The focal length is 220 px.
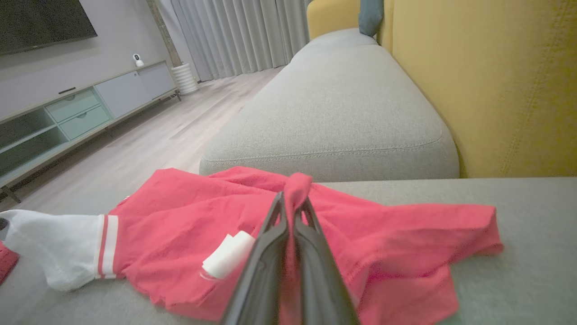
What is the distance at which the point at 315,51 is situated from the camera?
134.2 cm

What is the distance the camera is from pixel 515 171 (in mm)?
318

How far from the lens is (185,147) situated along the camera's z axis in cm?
152.5

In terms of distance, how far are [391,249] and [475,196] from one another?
0.13m

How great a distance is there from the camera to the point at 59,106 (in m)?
1.64

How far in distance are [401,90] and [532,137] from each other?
1.042 ft

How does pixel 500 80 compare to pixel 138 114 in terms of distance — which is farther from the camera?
pixel 138 114

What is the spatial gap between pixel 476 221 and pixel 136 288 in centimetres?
29.3

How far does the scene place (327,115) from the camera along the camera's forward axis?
1.590 feet

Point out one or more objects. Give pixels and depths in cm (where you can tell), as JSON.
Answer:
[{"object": "red fabric", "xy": [202, 225], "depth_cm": 22.5}, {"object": "low cabinet", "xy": [67, 118], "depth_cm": 169.0}, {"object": "yellow backrest", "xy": [495, 90], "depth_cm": 30.9}, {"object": "white tag", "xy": [228, 260]}]

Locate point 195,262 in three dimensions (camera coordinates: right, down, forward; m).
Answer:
(-0.081, 0.071, 0.191)

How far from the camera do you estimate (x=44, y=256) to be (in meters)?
0.21

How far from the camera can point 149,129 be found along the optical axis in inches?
81.94

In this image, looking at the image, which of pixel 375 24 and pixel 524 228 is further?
pixel 375 24

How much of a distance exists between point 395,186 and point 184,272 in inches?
9.63

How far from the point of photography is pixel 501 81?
11.62 inches

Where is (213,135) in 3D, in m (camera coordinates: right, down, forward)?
(-0.547, -0.329, 1.606)

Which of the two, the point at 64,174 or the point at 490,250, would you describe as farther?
the point at 64,174
